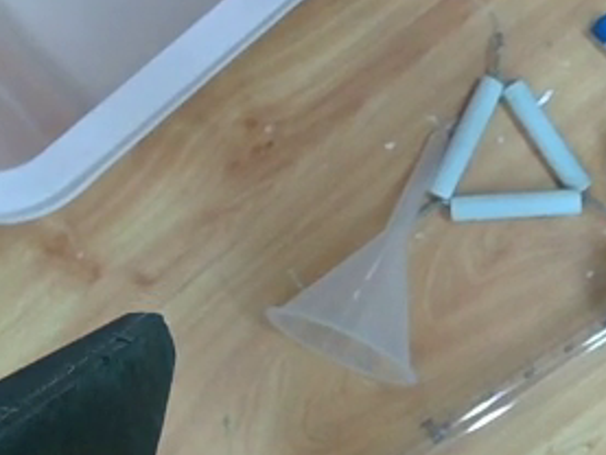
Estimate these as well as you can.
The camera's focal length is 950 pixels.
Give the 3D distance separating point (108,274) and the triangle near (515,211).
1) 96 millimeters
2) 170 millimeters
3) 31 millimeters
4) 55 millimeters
2) 170 millimeters
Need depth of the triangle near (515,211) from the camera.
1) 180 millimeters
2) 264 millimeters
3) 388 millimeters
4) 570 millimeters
3) 388 millimeters
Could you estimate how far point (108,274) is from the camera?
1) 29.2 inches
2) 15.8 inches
2) 15.8 inches
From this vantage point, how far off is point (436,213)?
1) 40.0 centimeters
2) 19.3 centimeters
1) 40.0 centimeters
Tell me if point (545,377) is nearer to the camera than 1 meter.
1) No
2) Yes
2) Yes
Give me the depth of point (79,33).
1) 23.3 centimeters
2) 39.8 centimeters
2) 39.8 centimeters
